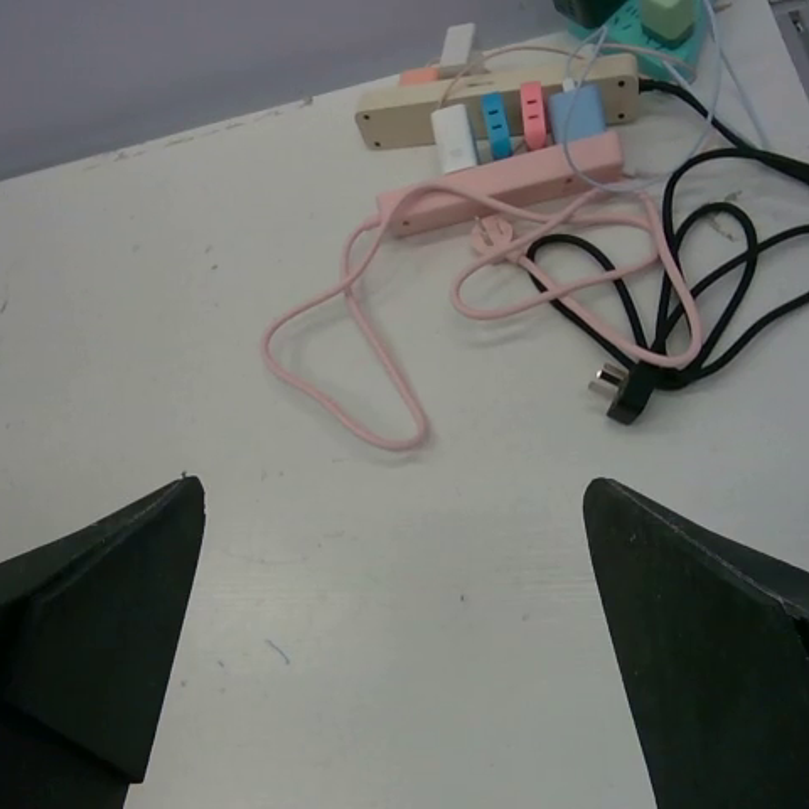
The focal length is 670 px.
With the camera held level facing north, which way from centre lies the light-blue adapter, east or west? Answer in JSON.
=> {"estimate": "east"}
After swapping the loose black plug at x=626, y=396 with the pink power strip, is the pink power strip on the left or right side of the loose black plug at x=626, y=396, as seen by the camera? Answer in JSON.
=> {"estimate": "right"}
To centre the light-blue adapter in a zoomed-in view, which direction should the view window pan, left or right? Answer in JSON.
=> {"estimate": "right"}
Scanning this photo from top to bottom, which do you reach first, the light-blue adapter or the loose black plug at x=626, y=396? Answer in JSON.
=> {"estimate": "the light-blue adapter"}
